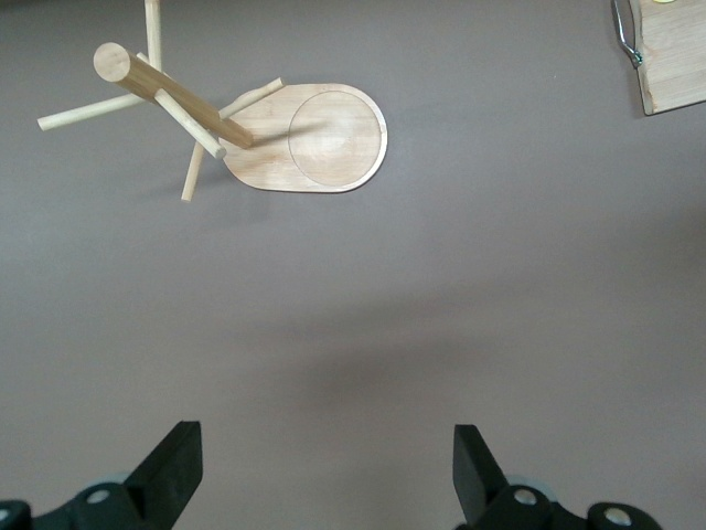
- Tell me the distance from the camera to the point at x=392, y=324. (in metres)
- 0.582 m
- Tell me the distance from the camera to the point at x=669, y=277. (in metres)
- 0.560 m
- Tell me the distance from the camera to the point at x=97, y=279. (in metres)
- 0.591 m
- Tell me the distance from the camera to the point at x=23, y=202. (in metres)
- 0.582 m
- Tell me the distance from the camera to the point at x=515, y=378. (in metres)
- 0.584 m
